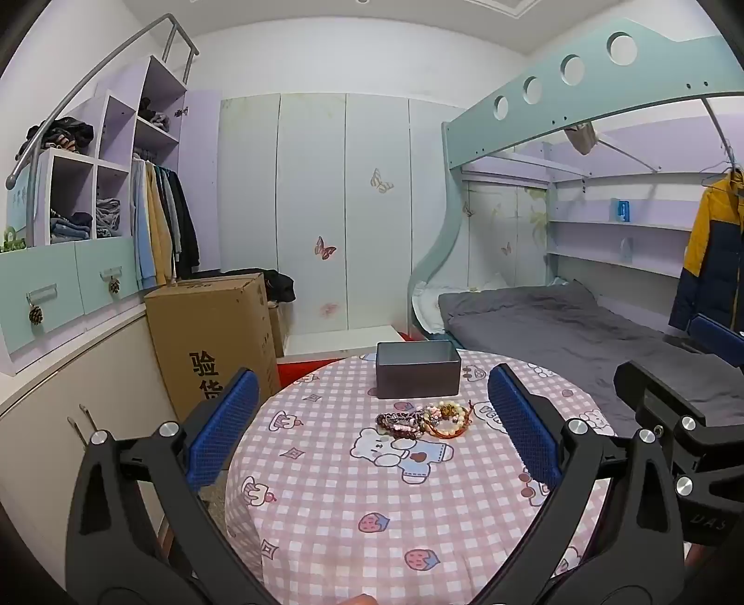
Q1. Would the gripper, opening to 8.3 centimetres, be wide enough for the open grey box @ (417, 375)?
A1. nope

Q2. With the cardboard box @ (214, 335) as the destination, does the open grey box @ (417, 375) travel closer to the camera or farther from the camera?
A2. farther

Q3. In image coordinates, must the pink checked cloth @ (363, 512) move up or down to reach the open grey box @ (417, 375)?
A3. up

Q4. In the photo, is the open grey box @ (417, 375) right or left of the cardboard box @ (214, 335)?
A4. right

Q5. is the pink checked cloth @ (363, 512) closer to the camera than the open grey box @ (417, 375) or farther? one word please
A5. closer

